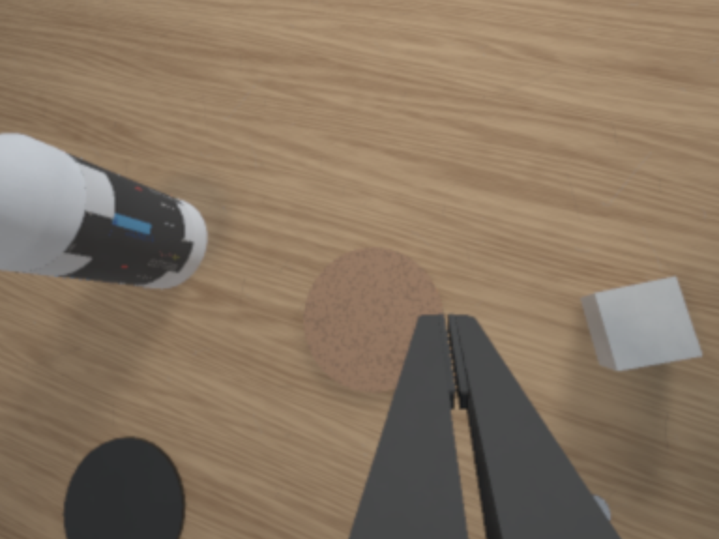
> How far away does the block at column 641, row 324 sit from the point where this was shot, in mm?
234
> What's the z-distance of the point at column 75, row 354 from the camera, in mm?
369
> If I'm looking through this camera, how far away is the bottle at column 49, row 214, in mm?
231
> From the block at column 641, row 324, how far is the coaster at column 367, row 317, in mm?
157
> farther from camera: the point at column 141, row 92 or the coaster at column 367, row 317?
point at column 141, row 92
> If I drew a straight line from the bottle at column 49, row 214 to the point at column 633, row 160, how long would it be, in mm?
324
